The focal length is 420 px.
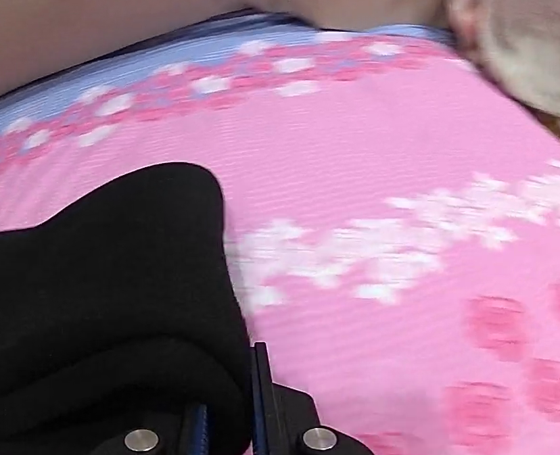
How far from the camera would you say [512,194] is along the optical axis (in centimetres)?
25.7

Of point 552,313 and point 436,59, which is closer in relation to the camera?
point 552,313

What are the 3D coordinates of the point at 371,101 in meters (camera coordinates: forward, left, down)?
(0.355, -0.082, -0.112)

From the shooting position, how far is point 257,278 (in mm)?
218

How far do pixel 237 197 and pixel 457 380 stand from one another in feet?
0.567

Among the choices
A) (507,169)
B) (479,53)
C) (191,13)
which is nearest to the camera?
(507,169)

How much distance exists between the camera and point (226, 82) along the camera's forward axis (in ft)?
1.321

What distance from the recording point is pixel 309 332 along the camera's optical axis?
0.192 meters

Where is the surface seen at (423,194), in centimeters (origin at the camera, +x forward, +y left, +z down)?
(26.1, -9.3, -2.2)

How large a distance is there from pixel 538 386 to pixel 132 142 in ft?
1.104

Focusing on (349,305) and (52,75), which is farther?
(52,75)

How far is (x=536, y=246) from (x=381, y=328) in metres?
0.119

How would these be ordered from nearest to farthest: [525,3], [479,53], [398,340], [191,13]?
[398,340]
[525,3]
[479,53]
[191,13]

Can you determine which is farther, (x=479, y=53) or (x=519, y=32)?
(x=479, y=53)

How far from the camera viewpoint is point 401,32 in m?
0.470

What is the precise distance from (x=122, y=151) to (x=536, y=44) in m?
0.415

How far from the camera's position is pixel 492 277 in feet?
0.683

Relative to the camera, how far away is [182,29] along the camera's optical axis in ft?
1.604

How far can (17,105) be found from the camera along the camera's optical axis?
450mm

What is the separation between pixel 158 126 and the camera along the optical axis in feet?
1.151

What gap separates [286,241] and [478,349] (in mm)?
119

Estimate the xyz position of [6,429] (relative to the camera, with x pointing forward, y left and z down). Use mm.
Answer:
(121, 103, 76)

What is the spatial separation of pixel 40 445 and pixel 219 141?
0.829 feet
